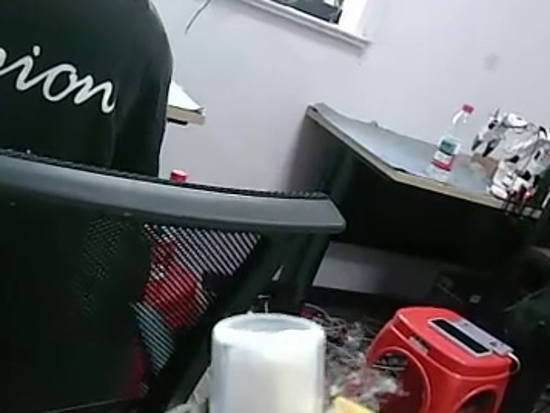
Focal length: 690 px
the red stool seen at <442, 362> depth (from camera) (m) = 1.5
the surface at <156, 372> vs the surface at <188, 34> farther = surface at <188, 34>
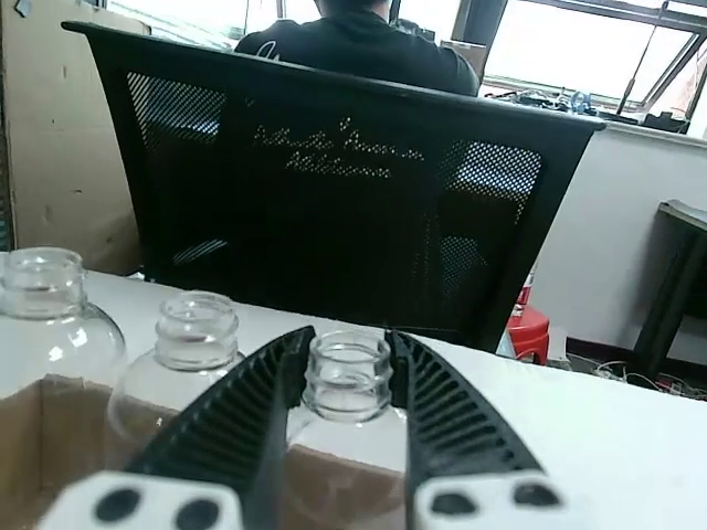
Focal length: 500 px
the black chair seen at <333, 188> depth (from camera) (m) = 0.5
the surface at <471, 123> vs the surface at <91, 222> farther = surface at <91, 222>
